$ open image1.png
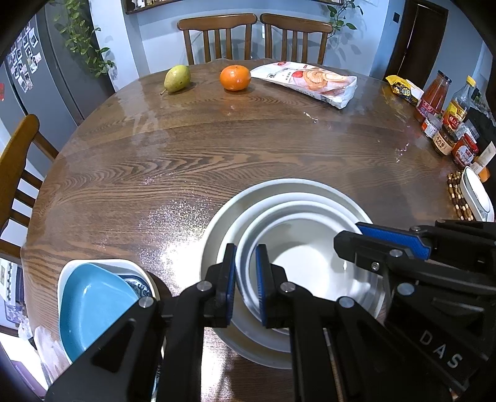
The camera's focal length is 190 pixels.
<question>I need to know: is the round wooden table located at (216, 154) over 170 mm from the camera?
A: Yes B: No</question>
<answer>A</answer>
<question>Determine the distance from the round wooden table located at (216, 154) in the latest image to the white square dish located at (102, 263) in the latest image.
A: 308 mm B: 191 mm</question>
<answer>B</answer>
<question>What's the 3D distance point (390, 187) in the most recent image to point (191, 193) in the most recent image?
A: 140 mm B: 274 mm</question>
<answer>B</answer>
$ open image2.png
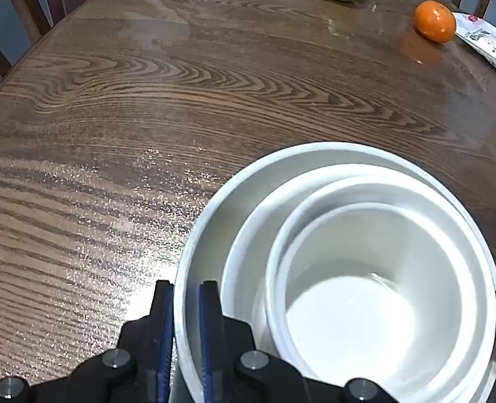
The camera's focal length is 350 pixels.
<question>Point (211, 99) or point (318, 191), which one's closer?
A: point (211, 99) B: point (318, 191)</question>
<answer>B</answer>
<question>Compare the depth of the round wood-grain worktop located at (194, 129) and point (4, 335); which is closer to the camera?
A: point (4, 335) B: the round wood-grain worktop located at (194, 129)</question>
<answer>A</answer>
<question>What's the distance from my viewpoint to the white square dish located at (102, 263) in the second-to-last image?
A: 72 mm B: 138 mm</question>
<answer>B</answer>
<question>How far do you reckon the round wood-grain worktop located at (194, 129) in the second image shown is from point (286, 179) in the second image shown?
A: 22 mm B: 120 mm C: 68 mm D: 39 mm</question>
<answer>B</answer>
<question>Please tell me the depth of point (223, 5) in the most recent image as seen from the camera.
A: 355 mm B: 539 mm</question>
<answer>A</answer>
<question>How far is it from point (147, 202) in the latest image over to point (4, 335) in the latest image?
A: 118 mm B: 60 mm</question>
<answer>A</answer>
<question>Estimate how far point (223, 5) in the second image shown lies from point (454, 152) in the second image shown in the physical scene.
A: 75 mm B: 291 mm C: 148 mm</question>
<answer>B</answer>
